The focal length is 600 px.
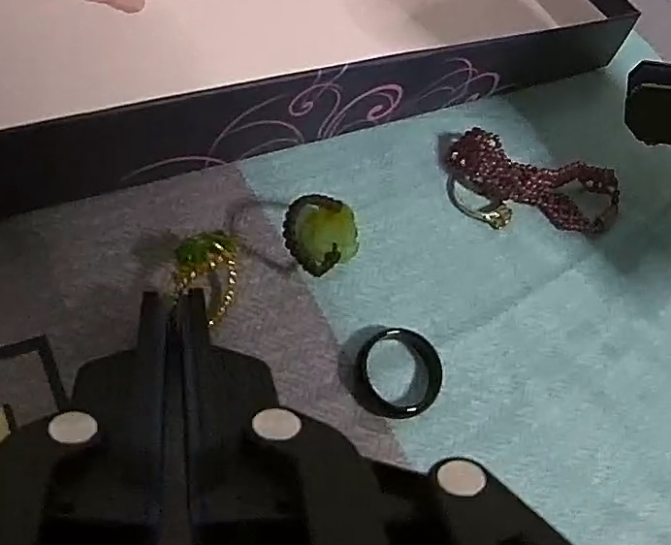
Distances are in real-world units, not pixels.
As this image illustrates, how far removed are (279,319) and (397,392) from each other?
1.32 inches

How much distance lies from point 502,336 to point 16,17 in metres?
0.176

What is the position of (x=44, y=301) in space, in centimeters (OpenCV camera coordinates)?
(-6.5, 0.8, 12.3)

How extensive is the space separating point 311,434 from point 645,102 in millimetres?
161

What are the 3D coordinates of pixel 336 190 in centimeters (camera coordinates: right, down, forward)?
(0.1, -2.3, 16.6)

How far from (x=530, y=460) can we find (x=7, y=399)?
125 mm

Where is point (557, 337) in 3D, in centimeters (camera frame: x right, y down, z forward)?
(6.5, 2.1, 16.6)

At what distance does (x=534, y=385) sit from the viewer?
0.511 feet

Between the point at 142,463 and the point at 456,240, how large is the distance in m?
0.119

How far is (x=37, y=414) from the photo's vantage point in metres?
0.111

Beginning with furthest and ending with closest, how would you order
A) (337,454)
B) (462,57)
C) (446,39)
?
(446,39)
(462,57)
(337,454)

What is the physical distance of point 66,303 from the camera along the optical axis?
0.410 ft

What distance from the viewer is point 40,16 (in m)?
0.160

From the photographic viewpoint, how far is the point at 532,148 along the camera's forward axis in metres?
0.202

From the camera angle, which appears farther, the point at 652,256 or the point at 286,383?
the point at 652,256

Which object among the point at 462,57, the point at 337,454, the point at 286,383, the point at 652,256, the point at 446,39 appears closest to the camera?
the point at 337,454

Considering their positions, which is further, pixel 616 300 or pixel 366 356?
pixel 616 300

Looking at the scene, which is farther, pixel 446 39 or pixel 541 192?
pixel 446 39

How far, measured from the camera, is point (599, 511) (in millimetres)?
143

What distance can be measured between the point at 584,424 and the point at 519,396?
0.079 ft

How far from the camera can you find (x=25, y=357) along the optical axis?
4.55 inches

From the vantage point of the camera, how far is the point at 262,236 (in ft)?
0.495

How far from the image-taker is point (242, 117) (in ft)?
0.463
